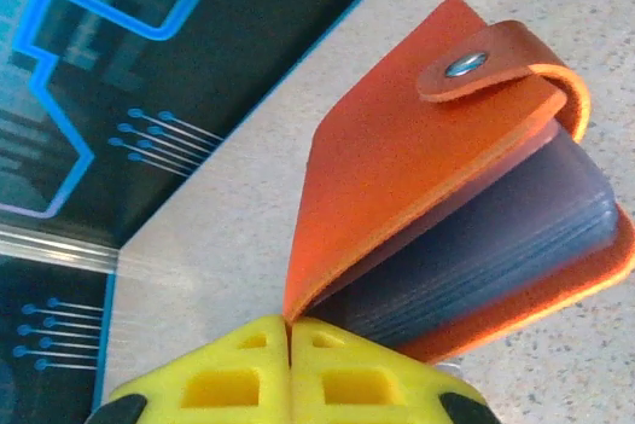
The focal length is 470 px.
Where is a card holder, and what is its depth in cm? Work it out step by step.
Position in the image: (458, 216)
Edge pixels: (292, 248), (587, 117)
Apparent size = √((587 - 292)² + (248 - 117)²) = 323 px
Real size ≈ 6.7 cm
Distance = focal length · real size / apparent size = 470 · 6.7 / 323 = 9.7 cm
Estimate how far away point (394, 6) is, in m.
0.48
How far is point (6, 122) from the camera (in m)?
0.68
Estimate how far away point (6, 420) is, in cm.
75.2
